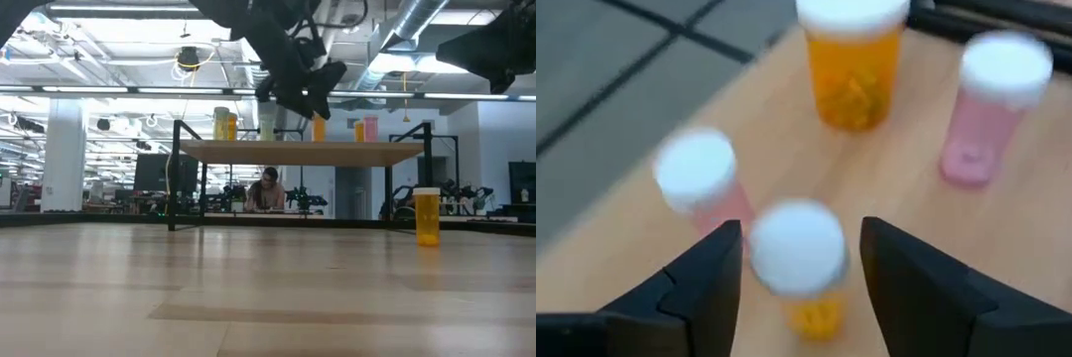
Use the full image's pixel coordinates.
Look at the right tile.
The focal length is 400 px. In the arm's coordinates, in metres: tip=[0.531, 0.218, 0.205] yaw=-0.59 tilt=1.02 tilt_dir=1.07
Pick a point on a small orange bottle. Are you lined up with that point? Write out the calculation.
Small orange bottle: pixel (799, 264)
Spot straight below the gripper: (800, 236)
Offset right in the image ≈ -0.001 m
Offset up in the image ≈ -0.010 m
Image right, in the arm's axes = (cos(yaw), sin(yaw)) = (cos(-0.59), sin(-0.59)) = (0.831, -0.556)
Image up, in the arm's axes = (-sin(yaw), cos(yaw)) = (0.556, 0.831)
Move = offset right × image right + offset up × image up = -0.001 × (0.831, -0.556) + (-0.010) × (0.556, 0.831) = (-0.006, -0.008) m
New position = tip + move = (0.531, 0.218) + (-0.006, -0.008) = (0.525, 0.210) m
Length of the move = √((-0.006)² + (-0.008)²) = 0.010 m
Lined up (within 0.02 m)? 0.010 < 0.02, so yes
